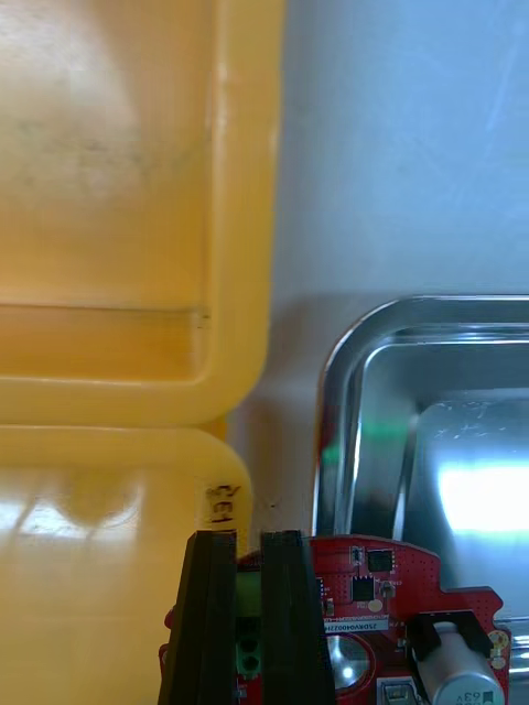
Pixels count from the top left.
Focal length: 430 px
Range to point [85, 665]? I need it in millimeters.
241 millimeters
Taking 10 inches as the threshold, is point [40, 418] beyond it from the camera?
no
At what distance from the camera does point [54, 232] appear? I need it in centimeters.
17.2 centimeters
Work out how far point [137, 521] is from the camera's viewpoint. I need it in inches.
8.5 inches
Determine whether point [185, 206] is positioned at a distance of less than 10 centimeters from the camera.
no
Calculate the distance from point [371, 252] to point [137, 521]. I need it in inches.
6.7 inches
